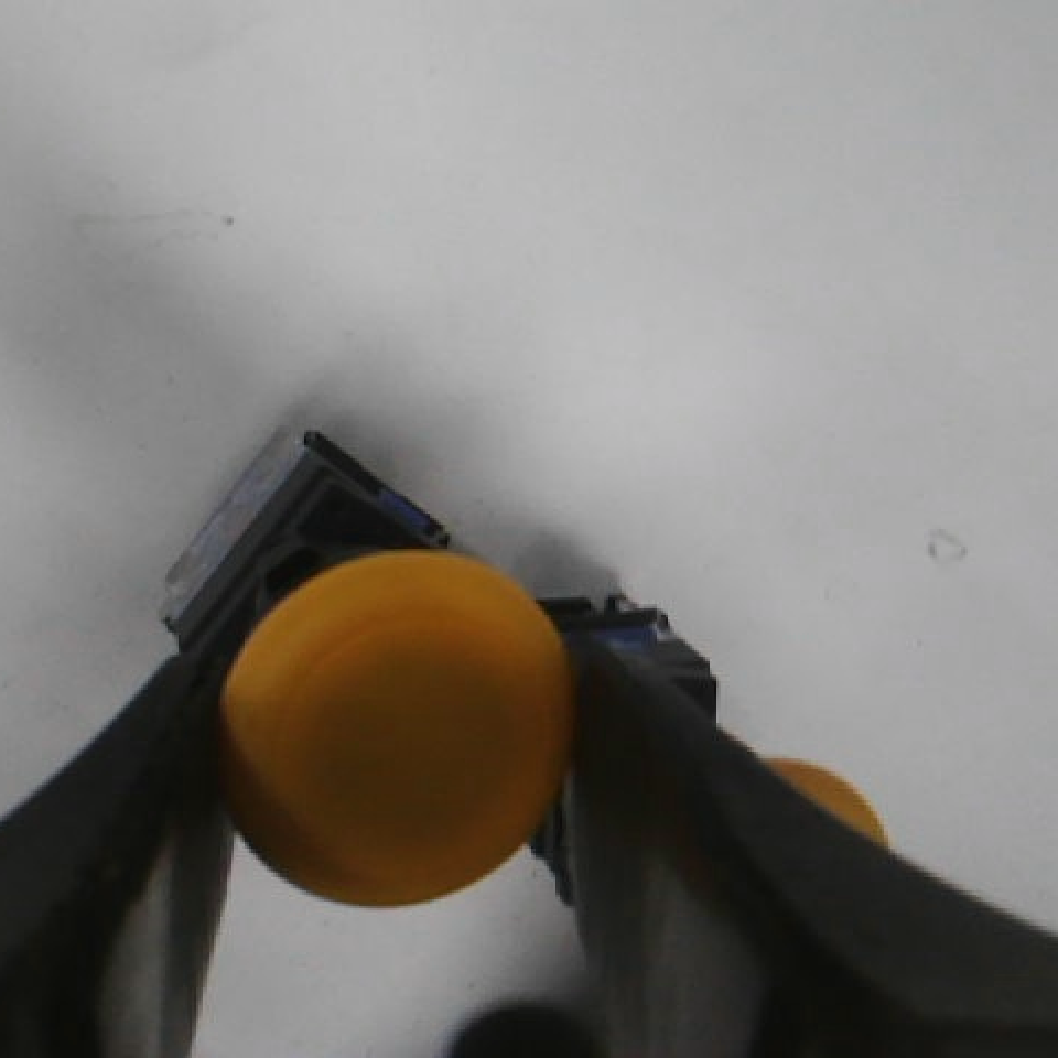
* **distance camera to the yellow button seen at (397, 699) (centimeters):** 11.2
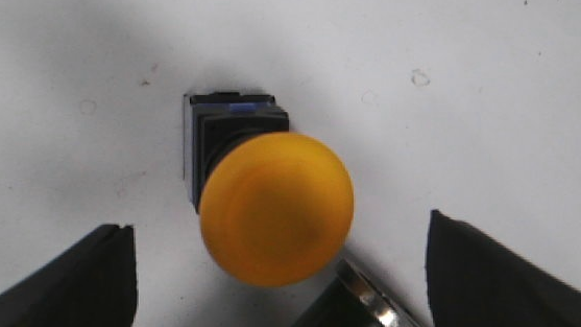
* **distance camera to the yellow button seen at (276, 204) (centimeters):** 12.1
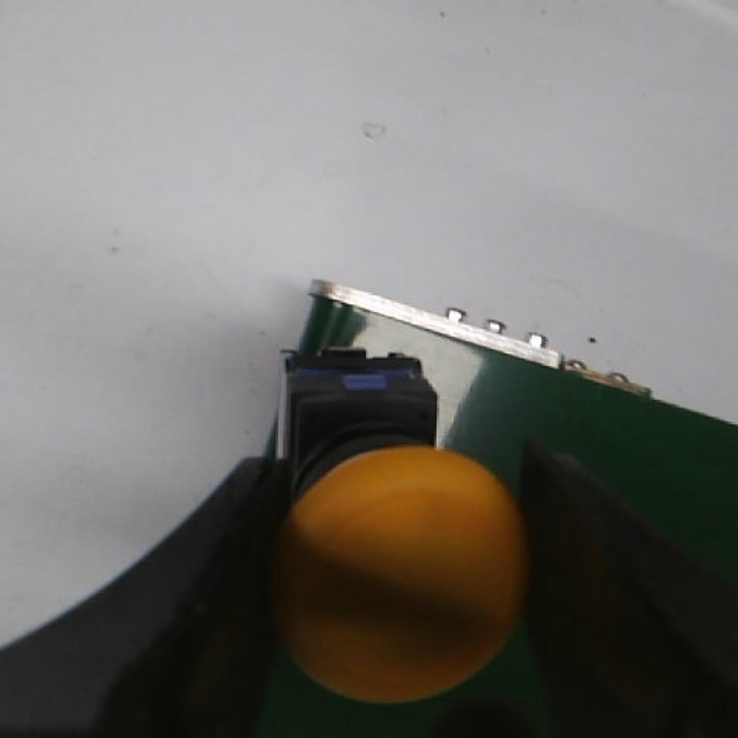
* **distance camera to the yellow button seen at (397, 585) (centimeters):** 10.6
